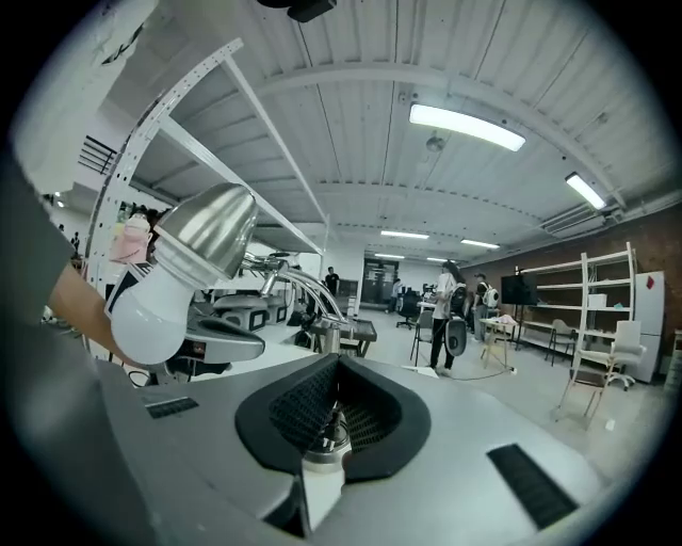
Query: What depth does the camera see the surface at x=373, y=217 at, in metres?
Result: It's 3.861 metres away.
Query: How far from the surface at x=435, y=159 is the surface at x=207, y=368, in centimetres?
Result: That's roughly 272.5 centimetres.
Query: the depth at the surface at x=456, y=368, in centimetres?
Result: Approximately 181.1 centimetres.
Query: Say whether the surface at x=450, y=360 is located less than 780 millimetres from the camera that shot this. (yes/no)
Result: no
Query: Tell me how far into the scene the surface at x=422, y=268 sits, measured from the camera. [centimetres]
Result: Its depth is about 448.2 centimetres.
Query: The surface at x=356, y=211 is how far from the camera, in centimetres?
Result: Around 368.5 centimetres.
